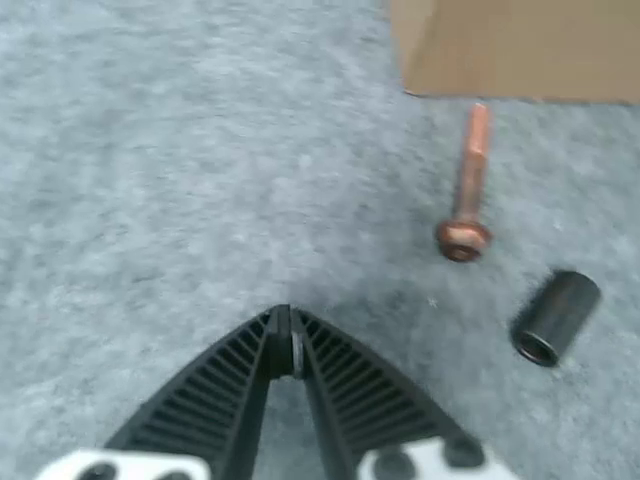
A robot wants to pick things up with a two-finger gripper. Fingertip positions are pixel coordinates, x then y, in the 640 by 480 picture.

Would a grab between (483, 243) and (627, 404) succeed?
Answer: No

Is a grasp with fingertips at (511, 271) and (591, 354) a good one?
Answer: Yes

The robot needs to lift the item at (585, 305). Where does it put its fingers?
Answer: [[506, 281], [592, 354]]

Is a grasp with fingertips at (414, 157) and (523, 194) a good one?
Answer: Yes

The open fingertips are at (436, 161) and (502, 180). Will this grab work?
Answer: Yes

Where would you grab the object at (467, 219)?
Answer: [[403, 180], [528, 213]]

